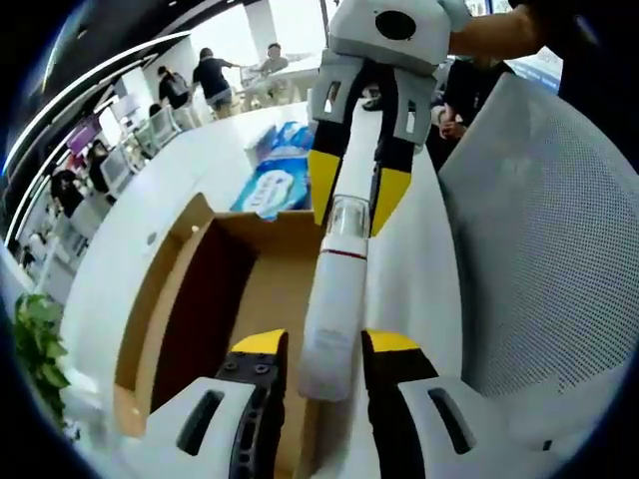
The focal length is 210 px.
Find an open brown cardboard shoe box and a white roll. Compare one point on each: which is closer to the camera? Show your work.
Open brown cardboard shoe box: pixel (190, 299), depth ≈ 19.0 cm
White roll: pixel (334, 290), depth ≈ 10.6 cm
Compare the depths: 10.6 < 19.0
Closer: white roll
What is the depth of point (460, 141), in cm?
29.7
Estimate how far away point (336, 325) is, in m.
0.097
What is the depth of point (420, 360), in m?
0.071
